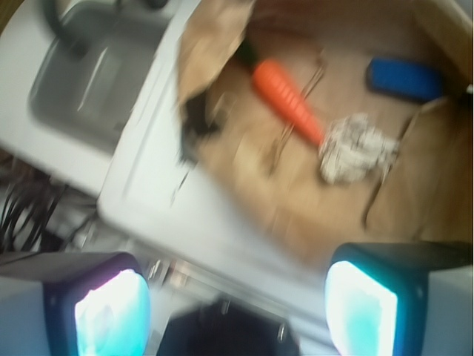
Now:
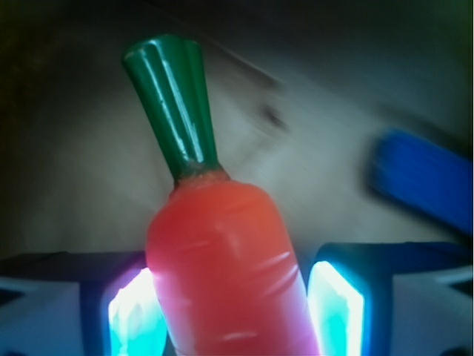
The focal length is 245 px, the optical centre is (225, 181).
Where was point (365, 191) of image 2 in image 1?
[371, 91]
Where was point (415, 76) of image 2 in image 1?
[385, 34]
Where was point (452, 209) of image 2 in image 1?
[412, 87]
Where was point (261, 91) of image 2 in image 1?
[316, 55]
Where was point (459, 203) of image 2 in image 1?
[415, 84]
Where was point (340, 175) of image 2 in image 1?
[358, 85]
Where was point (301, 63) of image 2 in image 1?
[331, 39]
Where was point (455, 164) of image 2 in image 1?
[409, 68]
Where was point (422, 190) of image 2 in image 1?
[394, 81]
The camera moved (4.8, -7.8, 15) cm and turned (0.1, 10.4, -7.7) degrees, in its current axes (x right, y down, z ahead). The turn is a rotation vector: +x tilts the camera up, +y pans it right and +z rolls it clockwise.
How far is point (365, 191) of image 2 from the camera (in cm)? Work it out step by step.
Match in image 1: (371, 91)
Lens distortion: too large to triangulate
Estimated depth ≈ 11.3 cm
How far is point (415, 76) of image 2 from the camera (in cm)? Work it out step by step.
Match in image 1: (385, 34)
Lens distortion: too large to triangulate
Estimated depth ≈ 10.3 cm
